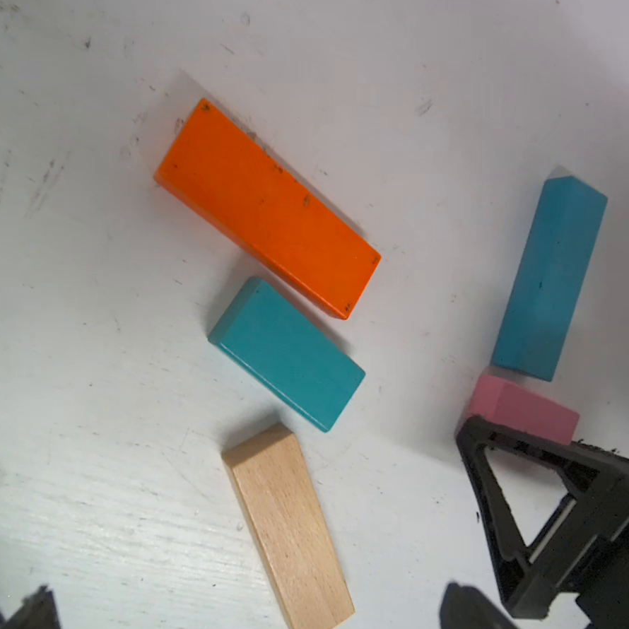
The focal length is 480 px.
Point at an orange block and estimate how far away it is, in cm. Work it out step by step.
Location: (218, 170)
Edges: (177, 137), (367, 283)
Size in pixels = √((367 - 177)² + (283 - 137)²) = 240 px
Physical size ≈ 8.8 cm
Depth = focal length × physical size / size in pixels = 480 × 8.8 / 240 = 17.6 cm
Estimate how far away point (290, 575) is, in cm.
19.9
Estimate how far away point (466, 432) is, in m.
0.223
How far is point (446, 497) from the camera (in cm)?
24.3
